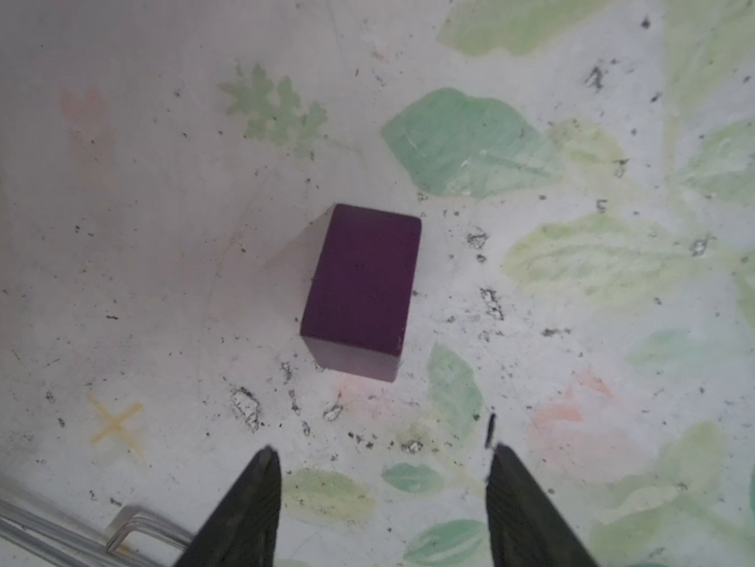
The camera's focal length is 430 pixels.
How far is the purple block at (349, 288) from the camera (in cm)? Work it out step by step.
True size ≈ 2.9 cm
Opposite edges: (312, 281), (409, 300)
Size in the image = √((409 − 312)² + (300 − 281)²) = 99 px
Depth = focal length × true size / size in the image = 430 × 2.9 / 99 = 12.6 cm
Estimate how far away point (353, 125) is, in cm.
13.3
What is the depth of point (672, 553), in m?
0.160
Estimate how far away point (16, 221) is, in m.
0.157
